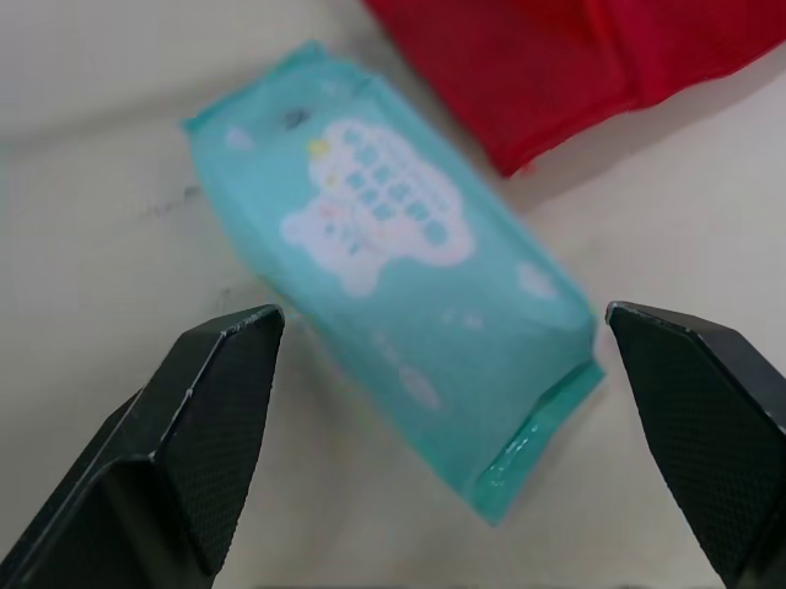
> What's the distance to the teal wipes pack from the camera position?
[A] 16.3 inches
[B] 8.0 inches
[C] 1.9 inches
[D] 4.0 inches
[D] 4.0 inches
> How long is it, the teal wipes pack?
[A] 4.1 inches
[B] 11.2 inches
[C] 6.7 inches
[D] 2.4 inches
[A] 4.1 inches
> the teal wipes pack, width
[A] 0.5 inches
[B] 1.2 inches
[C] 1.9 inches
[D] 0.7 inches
[C] 1.9 inches
